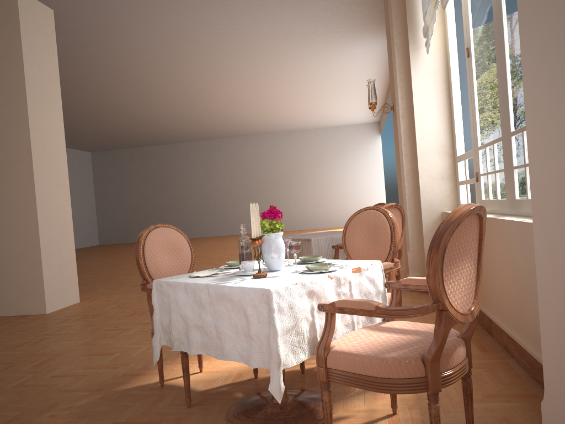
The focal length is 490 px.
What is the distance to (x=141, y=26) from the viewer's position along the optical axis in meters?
7.75

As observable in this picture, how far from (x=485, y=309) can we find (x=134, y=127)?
1469 centimetres

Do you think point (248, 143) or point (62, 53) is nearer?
point (62, 53)

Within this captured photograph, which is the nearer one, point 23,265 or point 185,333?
point 185,333

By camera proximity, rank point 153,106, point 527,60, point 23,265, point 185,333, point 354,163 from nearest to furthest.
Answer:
point 527,60
point 185,333
point 23,265
point 153,106
point 354,163

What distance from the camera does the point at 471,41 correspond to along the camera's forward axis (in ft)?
12.5

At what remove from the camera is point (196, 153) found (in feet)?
66.6

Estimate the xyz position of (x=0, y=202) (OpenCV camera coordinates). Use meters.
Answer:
(-3.16, -0.18, 5.49)

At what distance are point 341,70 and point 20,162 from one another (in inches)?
304

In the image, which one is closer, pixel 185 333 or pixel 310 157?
pixel 185 333

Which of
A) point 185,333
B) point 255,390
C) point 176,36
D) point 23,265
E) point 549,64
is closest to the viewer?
point 549,64

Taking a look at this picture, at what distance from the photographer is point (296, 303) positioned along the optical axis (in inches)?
73.5

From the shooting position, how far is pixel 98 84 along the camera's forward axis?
35.5 ft

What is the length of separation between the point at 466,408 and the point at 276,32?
7.74 m

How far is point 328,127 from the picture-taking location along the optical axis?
19433 millimetres

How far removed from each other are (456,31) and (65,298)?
16.7ft

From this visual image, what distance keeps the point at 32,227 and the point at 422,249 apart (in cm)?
424

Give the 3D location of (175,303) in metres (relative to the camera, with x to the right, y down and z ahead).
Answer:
(-0.48, 0.38, 2.18)

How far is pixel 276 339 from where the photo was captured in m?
1.77

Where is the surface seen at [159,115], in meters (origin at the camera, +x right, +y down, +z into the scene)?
(-3.68, -3.05, 14.61)

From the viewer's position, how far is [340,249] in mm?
4452

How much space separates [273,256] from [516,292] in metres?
1.40

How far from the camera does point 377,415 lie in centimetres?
220
